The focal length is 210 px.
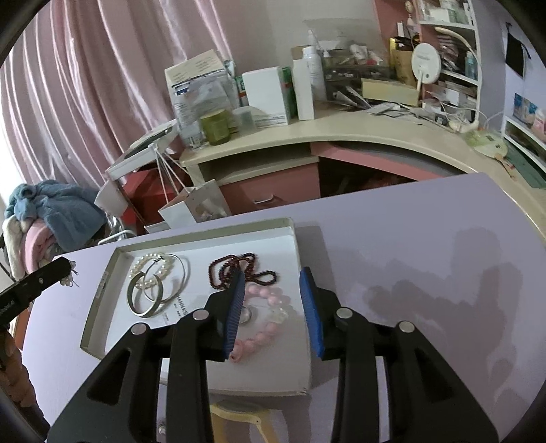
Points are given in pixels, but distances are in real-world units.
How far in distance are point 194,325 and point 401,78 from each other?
102.4 centimetres

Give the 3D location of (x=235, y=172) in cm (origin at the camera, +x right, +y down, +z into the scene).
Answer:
(-11.3, -14.9, 62.3)

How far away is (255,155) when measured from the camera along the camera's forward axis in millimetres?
651

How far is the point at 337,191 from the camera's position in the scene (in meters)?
0.865

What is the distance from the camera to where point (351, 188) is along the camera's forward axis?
87.2cm

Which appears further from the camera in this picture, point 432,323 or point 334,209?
point 334,209

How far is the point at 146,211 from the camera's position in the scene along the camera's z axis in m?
0.627

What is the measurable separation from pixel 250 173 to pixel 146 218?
40.1 cm

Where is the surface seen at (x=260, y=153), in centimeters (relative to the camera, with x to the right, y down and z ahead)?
(-3.8, -22.1, 65.3)

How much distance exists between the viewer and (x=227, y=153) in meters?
0.543

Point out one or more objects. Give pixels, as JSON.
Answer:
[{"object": "small silver ring", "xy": [246, 314]}, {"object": "pink bead bracelet", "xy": [269, 314]}, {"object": "yellowish bangle", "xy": [238, 412]}, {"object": "shallow white tray", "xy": [102, 327]}, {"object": "dark red bead string", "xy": [251, 273]}, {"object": "small pearl earring", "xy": [65, 281]}]

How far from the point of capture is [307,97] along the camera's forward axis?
0.548 m

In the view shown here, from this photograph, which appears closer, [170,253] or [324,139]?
[170,253]

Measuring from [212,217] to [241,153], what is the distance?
0.229 m

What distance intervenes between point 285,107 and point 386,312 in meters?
0.586

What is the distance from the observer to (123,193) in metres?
0.548

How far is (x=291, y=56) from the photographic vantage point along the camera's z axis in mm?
698

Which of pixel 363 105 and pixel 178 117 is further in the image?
pixel 363 105
